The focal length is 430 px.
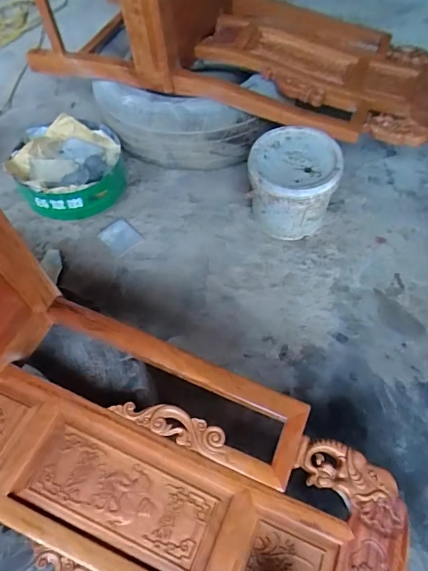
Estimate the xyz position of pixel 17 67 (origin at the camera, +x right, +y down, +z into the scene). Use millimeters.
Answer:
(-639, -707, 1382)

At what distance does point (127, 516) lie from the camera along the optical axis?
0.548 meters

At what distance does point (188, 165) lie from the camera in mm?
1057

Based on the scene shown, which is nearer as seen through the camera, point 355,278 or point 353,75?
point 355,278

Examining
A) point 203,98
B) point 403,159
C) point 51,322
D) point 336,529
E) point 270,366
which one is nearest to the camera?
point 336,529

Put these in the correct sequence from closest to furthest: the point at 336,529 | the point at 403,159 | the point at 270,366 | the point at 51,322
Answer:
1. the point at 336,529
2. the point at 51,322
3. the point at 270,366
4. the point at 403,159

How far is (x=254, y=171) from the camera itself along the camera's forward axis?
0.862 m

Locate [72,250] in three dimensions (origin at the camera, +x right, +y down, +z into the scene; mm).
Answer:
(-334, -82, 1004)

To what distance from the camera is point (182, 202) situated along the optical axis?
1.044 meters

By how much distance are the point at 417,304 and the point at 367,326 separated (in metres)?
0.114

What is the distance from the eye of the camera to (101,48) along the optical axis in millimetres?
1152

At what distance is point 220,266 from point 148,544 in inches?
21.64

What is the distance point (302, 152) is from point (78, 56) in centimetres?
59.7

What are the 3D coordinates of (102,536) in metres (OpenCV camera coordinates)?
(-0.140, 0.315, 0.536)

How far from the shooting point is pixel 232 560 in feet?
1.749

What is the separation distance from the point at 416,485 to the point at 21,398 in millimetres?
622

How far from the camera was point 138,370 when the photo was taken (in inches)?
26.36

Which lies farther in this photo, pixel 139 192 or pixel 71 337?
pixel 139 192

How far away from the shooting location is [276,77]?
95.1cm

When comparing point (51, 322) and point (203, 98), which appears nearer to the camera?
point (51, 322)

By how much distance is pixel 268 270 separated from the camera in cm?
92.7

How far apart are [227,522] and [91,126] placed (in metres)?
0.947

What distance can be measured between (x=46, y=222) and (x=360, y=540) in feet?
3.022
